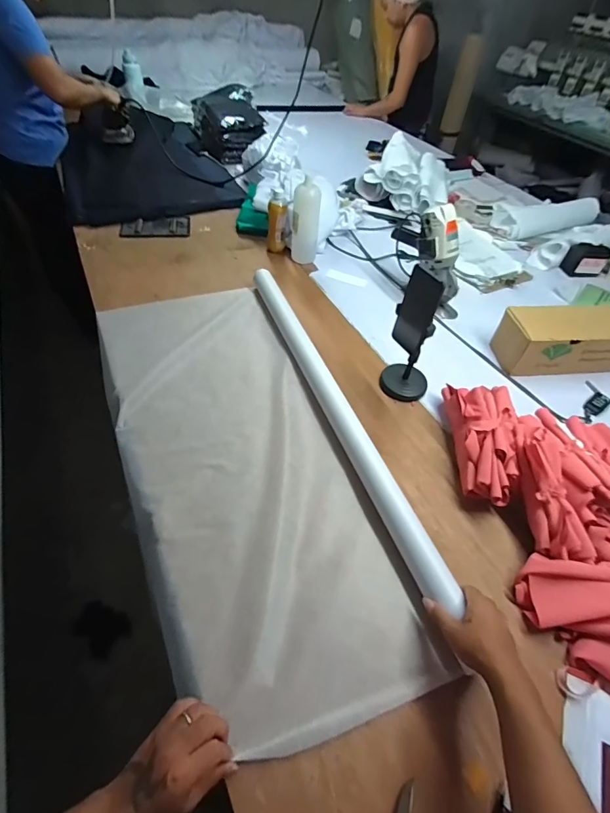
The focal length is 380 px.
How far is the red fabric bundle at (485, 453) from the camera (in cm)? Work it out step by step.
Endpoints: (494, 386), (497, 506)
Physical size ≈ 23.8 cm
Size in the image = √((497 - 494)² + (506 - 386)²) = 120 px
Distance from the camera = focal length × physical size / size in the image = 380 × 23.8 / 120 = 75.4 cm
